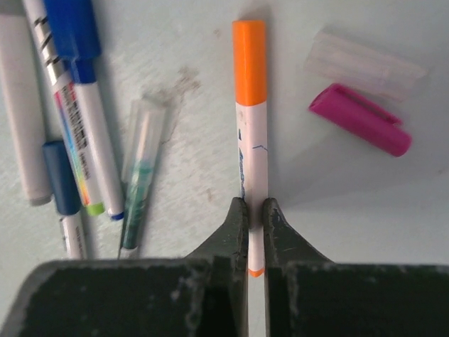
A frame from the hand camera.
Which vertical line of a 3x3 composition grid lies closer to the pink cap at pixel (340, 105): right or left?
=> Right.
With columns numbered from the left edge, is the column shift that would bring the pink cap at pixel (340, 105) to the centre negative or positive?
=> Negative.
